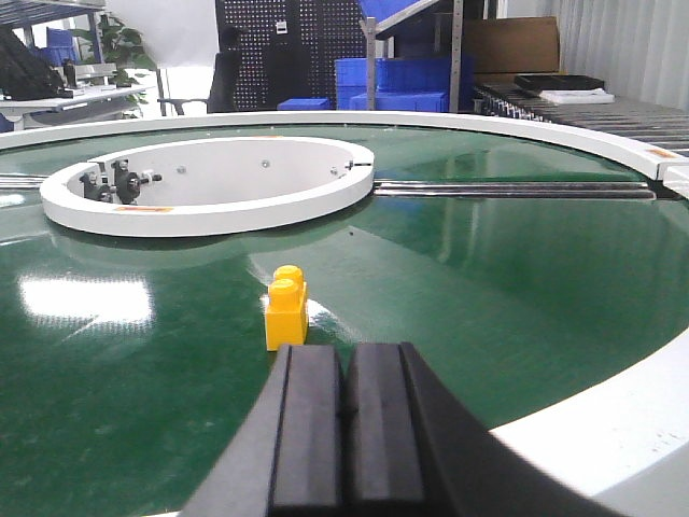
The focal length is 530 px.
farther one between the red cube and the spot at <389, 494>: Not in this picture.
